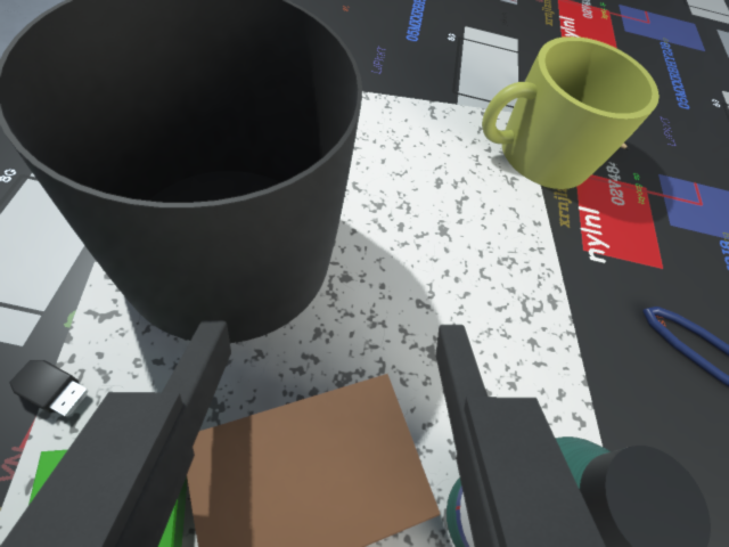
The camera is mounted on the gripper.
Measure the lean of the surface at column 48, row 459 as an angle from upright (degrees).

About 90°

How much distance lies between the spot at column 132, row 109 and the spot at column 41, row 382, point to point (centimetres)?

About 14.3 centimetres

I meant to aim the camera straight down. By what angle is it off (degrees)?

About 31°

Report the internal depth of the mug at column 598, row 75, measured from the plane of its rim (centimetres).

About 6.5 centimetres

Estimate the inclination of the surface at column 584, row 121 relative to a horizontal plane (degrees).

About 89°

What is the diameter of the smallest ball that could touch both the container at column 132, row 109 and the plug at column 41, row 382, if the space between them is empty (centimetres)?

About 4.2 centimetres

